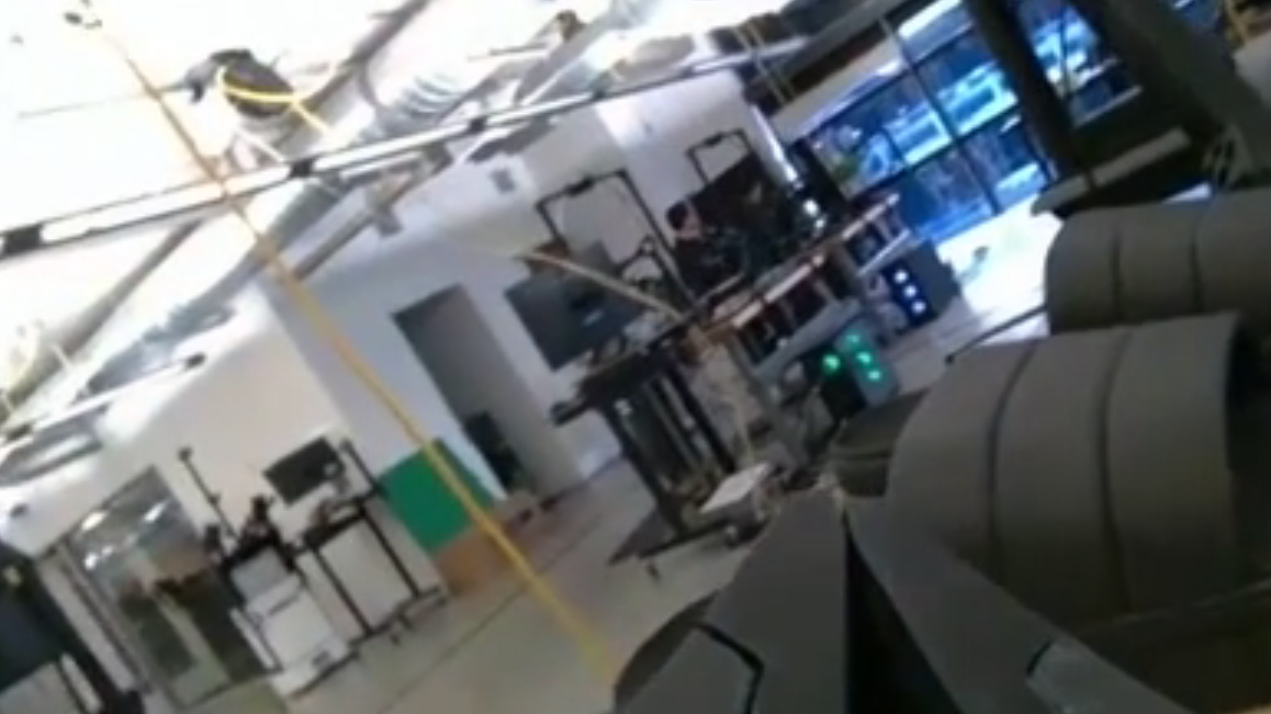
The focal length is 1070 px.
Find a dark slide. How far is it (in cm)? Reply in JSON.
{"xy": [1249, 521], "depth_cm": 19.6}
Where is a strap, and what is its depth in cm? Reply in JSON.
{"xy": [1147, 264], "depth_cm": 30.8}
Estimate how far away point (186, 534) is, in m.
4.56
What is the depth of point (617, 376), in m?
4.58
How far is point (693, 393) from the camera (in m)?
4.68
